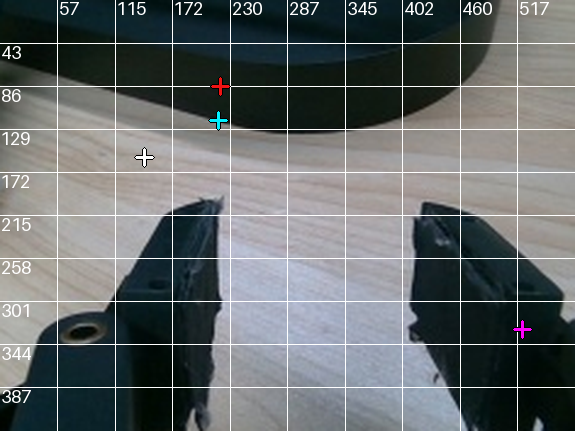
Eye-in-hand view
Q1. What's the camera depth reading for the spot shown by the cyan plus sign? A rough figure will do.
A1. 202 mm

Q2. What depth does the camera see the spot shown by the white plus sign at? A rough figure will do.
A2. 194 mm

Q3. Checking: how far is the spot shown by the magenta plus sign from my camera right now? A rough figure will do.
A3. 71 mm

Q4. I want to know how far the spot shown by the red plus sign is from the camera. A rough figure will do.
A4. 188 mm

